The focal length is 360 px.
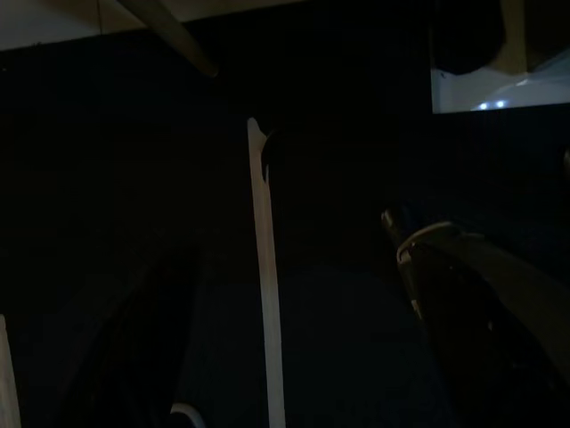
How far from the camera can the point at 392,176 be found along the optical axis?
0.59 meters

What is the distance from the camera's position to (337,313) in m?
0.64

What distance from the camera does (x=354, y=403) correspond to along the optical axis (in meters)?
0.65

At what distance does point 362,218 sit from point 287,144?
18.0cm

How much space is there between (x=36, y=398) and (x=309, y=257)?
2.278ft

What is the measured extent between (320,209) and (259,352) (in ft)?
0.95

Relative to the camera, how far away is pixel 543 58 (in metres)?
0.50

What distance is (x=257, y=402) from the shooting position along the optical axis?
68.1 centimetres

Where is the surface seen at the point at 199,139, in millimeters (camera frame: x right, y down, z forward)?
(-160, -130, 652)

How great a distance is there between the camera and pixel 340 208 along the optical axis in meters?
0.61

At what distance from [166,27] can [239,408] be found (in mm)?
662

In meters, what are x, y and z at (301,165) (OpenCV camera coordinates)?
(0.023, -0.079, 0.616)

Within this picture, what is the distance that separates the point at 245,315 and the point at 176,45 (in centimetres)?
46.7

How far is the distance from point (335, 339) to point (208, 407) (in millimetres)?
288

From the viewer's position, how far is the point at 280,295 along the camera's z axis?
65.0cm

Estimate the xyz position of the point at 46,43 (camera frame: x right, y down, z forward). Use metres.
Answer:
(-0.474, -0.331, 0.708)

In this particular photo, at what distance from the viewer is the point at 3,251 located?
2.550ft

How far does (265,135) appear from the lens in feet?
2.05
